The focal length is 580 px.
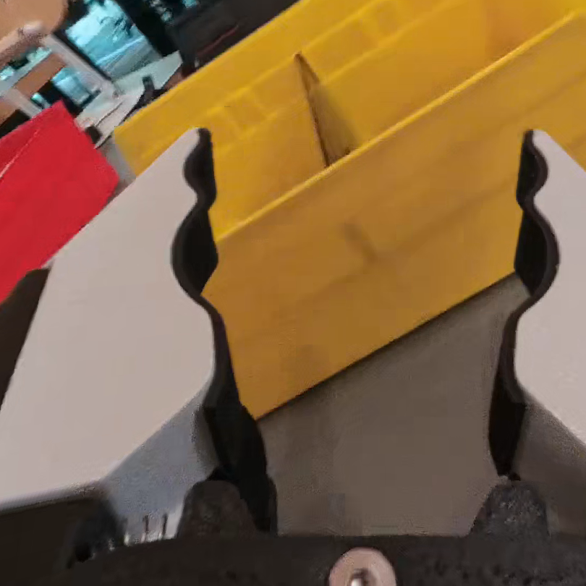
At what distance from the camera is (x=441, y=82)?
372 mm

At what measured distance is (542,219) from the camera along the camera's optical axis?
0.312 ft

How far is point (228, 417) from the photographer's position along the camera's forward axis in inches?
3.23

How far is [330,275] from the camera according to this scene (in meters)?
0.23

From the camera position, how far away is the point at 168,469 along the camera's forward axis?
0.247 ft

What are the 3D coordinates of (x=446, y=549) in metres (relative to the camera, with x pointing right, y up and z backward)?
(0.014, -0.022, -0.057)

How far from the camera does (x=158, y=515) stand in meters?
0.08

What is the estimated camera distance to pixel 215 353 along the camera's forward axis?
8.1 cm

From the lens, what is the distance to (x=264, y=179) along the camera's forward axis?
40.4 centimetres

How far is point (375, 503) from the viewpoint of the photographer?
0.23 meters
